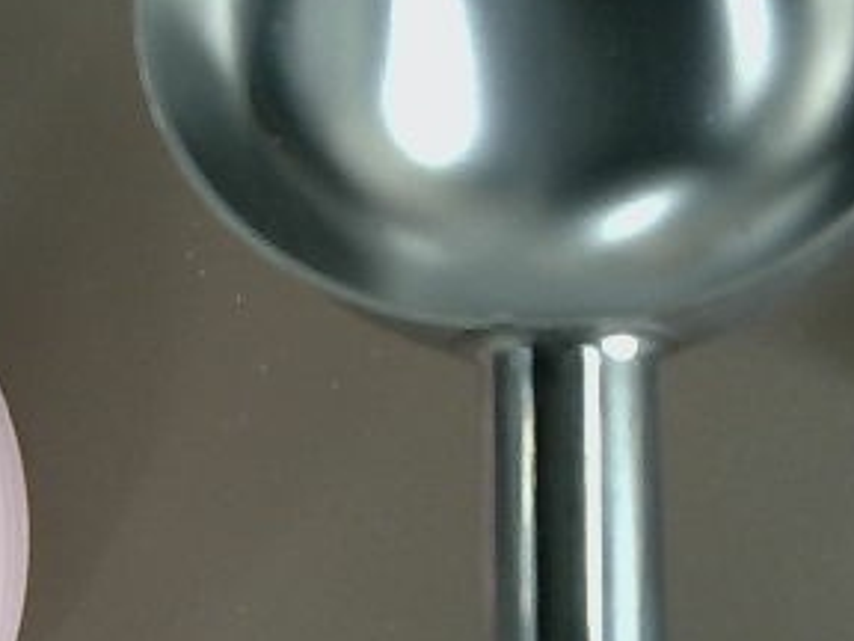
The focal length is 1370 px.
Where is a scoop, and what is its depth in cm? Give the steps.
Position in the image: (550, 96)
Edge pixels: (137, 34), (831, 250)
Apparent size = sqrt((831 - 137)**2 + (250 - 34)**2) = 727 px
Physical size ~ 7.2 cm
Depth = focal length * physical size / apparent size = 1370 * 7.2 / 727 = 13.6 cm
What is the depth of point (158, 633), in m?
0.360
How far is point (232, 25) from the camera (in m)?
0.141
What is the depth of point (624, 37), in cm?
13.8
